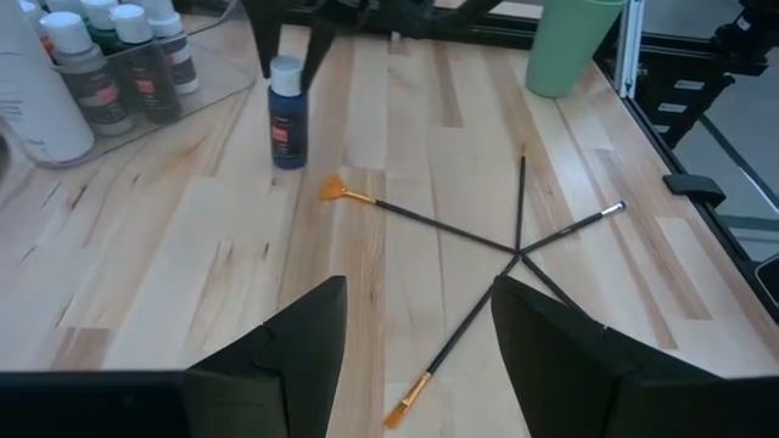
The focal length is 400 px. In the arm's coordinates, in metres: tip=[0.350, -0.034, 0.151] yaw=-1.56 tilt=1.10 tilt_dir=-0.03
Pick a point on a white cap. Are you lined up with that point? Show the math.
White cap: pixel (285, 65)
Spot straight below the gripper: below the picture
Gap right in the picture ≈ -0.089 m
Gap up in the picture ≈ 0.233 m
Picture right, in the arm's axes = (cos(yaw), sin(yaw)) = (cos(-1.56), sin(-1.56)) = (0.011, -1.000)
Picture up, in the arm's axes = (-sin(yaw), cos(yaw)) = (1.000, 0.011)
Move = gap right · picture right + gap up · picture up = -0.089 · (0.011, -1.000) + 0.233 · (1.000, 0.011) = (0.232, 0.092) m
Goal = tip + move = (0.350, -0.034) + (0.232, 0.092) = (0.582, 0.058) m
Distance to move = √(0.232² + 0.092²) = 0.250 m
Lined up (within 0.02 m)? 0.250 ≥ 0.02, so no
